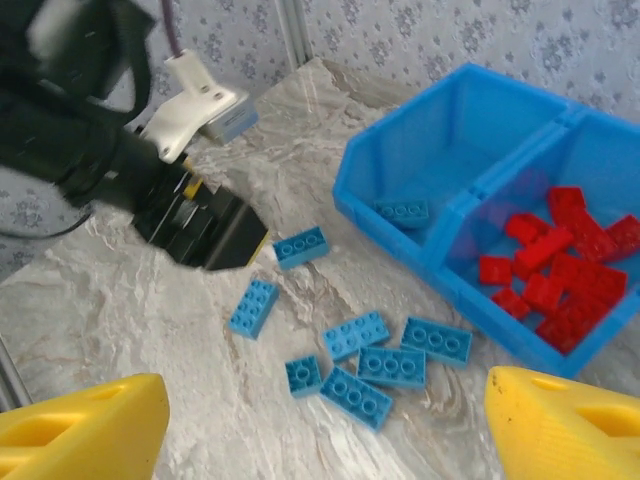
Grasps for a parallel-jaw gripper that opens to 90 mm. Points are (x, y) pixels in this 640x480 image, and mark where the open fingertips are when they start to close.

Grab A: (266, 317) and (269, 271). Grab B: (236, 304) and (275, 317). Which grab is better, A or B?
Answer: B

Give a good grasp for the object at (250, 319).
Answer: [[230, 307], [274, 328]]

